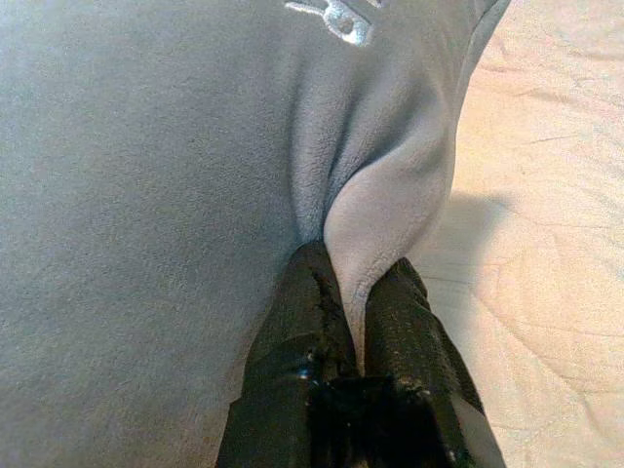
How much more remote from the camera is the spot at pixel (x=505, y=216) than the spot at pixel (x=78, y=399) in centimetres? Number only.
27
Please report the distance between the lens and the spot at pixel (x=23, y=139). (in centimetres) Number only.
8
Estimate depth: the spot at pixel (x=339, y=16). (in centimetres) Number only.
11
Please verify whether the lens is less than 5 centimeters from the spot at pixel (x=139, y=409). Write 1 for yes and 0 for no.
0
Give the depth of the spot at pixel (x=253, y=279) relative to the camera. (in centimetres) Number only.
9
Measure the straight-line distance from the spot at pixel (x=339, y=16) to the spot at pixel (x=253, y=279). (in centimetres) Number only.
7
Find the depth of the spot at pixel (x=394, y=203). (in centimetres) Number only.
9
